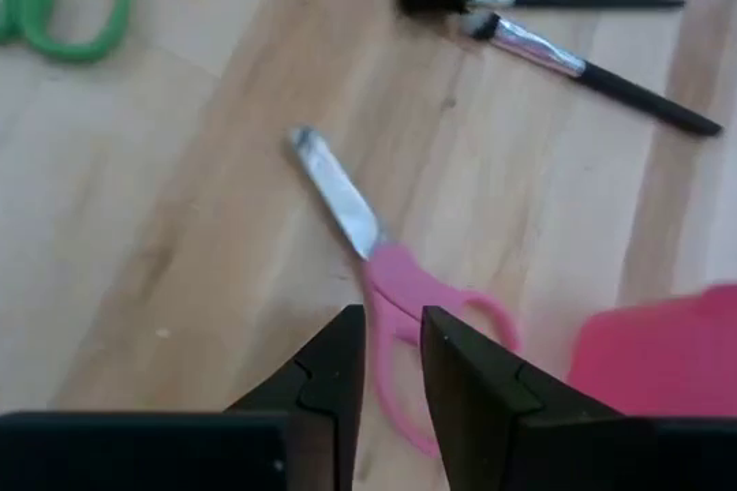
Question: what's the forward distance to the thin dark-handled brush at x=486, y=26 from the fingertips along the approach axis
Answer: About 0.101 meters.

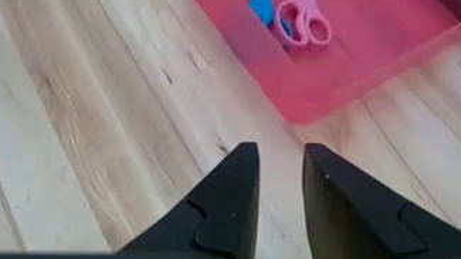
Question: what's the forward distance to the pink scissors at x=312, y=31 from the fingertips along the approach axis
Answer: About 0.320 meters.

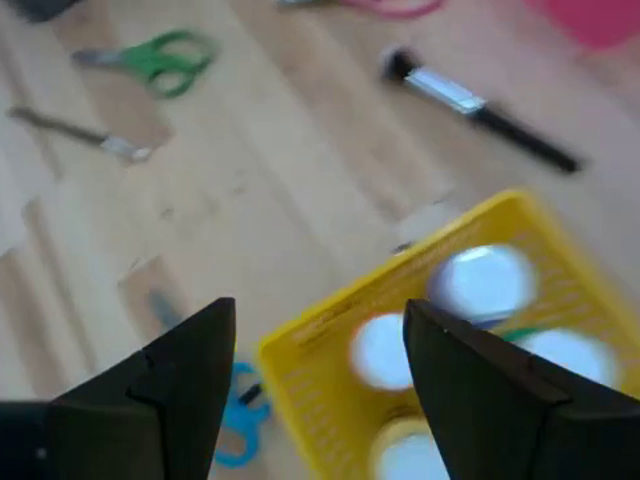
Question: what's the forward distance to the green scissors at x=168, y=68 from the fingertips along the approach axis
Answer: About 0.266 meters.

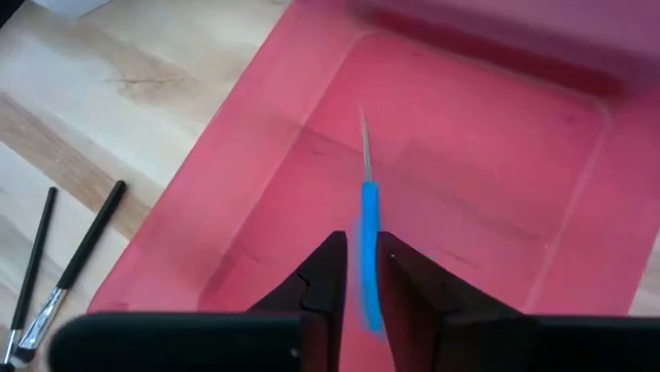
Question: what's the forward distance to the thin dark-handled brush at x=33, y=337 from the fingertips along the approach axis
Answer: About 0.082 meters.

